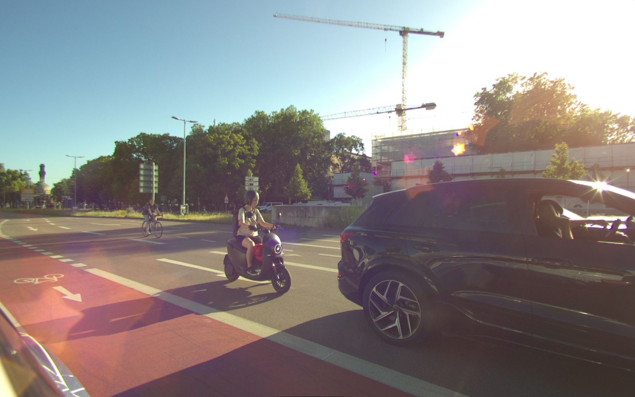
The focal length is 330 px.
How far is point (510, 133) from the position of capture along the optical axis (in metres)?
50.3

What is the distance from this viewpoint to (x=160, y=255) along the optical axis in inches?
376

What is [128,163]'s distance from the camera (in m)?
79.4

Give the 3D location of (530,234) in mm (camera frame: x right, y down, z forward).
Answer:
(1799, 293, 2721)

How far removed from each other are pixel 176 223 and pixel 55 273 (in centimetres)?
1830

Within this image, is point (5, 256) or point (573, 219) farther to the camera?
point (5, 256)

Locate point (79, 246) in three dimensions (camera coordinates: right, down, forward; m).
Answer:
(-8.27, 1.69, 11.72)

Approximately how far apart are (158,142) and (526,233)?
8173 cm

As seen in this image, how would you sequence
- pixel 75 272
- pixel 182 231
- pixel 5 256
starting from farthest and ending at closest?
pixel 182 231, pixel 5 256, pixel 75 272

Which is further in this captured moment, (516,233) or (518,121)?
(518,121)

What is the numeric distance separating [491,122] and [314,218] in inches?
1877

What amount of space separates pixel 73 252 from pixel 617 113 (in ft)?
242

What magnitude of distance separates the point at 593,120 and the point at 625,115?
11766 mm

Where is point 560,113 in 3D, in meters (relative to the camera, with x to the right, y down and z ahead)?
(34.52, -11.34, 46.02)

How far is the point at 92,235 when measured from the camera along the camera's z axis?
53.7ft

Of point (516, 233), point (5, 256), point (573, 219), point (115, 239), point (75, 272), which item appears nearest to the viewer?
point (516, 233)

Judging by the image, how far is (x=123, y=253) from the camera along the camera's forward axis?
32.6ft

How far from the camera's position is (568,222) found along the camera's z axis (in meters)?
3.33

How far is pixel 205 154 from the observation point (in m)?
60.7

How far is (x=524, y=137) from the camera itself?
160 feet

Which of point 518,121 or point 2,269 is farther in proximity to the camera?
point 518,121

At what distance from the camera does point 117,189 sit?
76.7m

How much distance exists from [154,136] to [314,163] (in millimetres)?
36806
